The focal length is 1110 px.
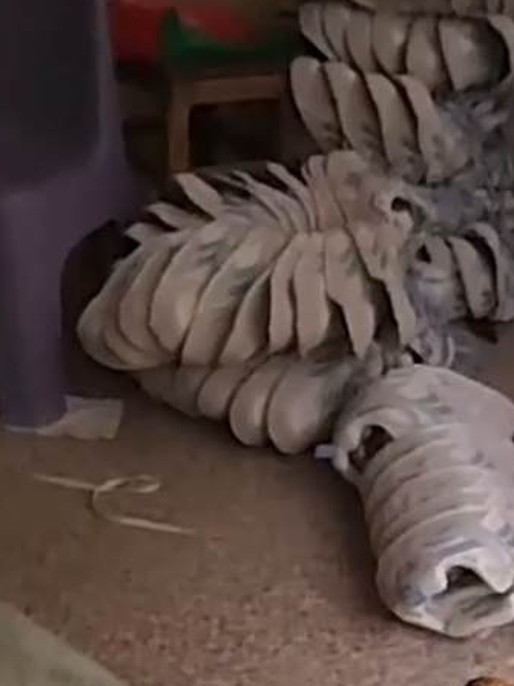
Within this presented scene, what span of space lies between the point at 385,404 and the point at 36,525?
0.462 m

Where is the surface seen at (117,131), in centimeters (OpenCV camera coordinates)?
(-20.8, -31.4, 171.0)

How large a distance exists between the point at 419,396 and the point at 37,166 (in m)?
0.667

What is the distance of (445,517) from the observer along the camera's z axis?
3.788ft

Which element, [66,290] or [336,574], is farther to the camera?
[66,290]

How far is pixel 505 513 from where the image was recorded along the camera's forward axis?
1173mm

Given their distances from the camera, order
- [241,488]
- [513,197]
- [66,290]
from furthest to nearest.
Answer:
[513,197], [66,290], [241,488]

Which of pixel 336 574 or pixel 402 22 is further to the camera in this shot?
pixel 402 22

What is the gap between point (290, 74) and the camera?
179.5 centimetres

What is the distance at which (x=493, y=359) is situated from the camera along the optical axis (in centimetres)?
181.9

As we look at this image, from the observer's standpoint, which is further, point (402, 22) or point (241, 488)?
point (402, 22)

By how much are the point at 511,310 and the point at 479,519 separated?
2.649ft

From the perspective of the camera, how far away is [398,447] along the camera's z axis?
4.277 feet

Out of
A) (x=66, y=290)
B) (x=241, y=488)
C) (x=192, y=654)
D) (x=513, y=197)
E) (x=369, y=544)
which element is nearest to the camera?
(x=192, y=654)

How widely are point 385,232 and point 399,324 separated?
0.153 m

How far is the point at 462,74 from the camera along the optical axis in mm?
1772

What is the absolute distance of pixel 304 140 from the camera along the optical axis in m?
1.808

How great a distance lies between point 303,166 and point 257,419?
1.478 ft

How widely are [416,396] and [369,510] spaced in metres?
0.170

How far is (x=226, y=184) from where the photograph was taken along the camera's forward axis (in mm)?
1727

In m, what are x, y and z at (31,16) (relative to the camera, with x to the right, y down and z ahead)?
(-0.322, -0.464, 1.658)

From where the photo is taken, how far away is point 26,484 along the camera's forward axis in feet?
4.779

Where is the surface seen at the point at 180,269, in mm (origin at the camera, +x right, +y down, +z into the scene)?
(-101, -96, 1490)
